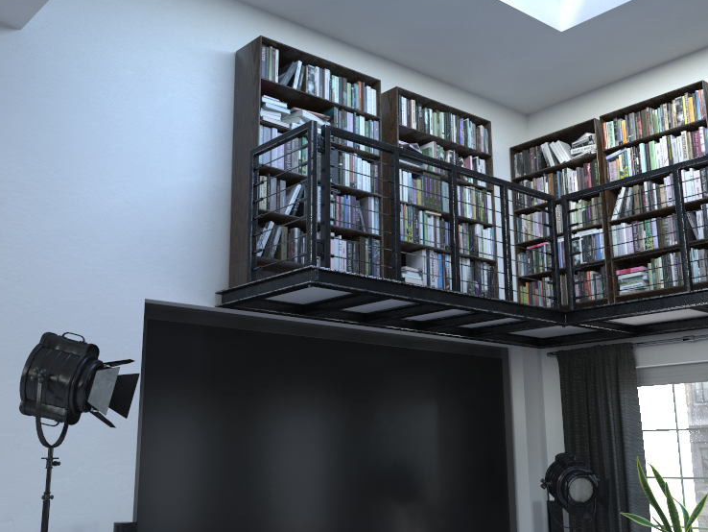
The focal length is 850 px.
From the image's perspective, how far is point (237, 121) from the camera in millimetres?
5437

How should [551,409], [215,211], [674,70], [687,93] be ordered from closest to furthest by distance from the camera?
[215,211] → [687,93] → [674,70] → [551,409]

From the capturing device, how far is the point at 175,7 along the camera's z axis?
17.5ft

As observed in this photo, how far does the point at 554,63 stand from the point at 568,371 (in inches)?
95.6

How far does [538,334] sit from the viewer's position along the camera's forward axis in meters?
6.89

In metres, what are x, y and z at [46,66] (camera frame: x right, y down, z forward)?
(-1.72, -1.11, 4.70)

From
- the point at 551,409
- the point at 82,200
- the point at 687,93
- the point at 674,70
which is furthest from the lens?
the point at 551,409

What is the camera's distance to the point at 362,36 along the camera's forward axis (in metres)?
6.19

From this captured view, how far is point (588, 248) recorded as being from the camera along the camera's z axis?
662cm

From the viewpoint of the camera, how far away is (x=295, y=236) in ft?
17.4

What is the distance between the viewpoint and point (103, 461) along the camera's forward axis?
4.54m

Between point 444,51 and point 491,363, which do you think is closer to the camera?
point 444,51

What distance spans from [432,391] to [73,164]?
123 inches

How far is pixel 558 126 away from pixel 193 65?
343 cm

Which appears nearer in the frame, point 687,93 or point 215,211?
point 215,211

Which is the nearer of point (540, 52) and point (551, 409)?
point (540, 52)

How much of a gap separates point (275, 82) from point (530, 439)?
351cm

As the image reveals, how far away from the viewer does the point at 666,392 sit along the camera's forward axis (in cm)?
642

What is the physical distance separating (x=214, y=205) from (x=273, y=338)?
37.6 inches

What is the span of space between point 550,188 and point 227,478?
11.7ft

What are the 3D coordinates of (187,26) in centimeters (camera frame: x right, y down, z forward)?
(-106, -153, 538)

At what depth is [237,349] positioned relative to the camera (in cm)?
535

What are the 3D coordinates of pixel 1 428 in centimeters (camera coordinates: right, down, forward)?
(-175, 81, 423)
